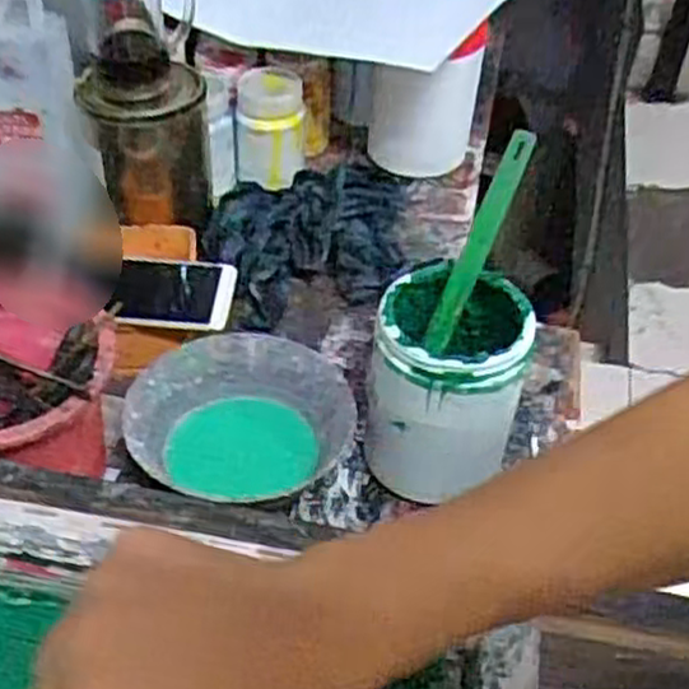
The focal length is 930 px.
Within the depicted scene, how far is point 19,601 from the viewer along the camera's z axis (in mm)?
416

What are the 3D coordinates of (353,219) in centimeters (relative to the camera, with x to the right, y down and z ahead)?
(0.6, -11.1, 88.8)

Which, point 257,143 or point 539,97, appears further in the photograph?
point 539,97

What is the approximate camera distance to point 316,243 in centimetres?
85.0

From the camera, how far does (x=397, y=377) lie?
0.601 metres

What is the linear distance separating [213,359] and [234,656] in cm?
43.1

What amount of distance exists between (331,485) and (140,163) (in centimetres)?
34.1

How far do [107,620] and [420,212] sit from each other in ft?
2.366

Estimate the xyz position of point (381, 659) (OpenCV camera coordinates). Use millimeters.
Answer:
(12, 100, 285)

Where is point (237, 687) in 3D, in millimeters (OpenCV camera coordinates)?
(-33, 104, 271)

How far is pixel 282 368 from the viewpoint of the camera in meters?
0.694

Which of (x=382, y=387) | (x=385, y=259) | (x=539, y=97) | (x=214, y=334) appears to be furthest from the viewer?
(x=539, y=97)

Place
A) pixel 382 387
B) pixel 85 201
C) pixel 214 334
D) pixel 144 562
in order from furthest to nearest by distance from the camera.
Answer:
pixel 85 201
pixel 214 334
pixel 382 387
pixel 144 562

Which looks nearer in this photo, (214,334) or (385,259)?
(214,334)

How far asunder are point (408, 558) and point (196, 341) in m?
0.403

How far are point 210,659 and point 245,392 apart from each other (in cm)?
43.7

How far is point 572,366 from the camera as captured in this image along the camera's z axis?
0.779 meters

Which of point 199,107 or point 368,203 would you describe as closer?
point 199,107

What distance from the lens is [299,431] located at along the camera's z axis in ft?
2.298

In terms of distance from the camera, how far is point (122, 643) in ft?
0.880

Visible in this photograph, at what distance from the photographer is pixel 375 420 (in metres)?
0.650

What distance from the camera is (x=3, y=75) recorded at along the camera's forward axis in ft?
2.529

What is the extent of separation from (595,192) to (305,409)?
2086 mm
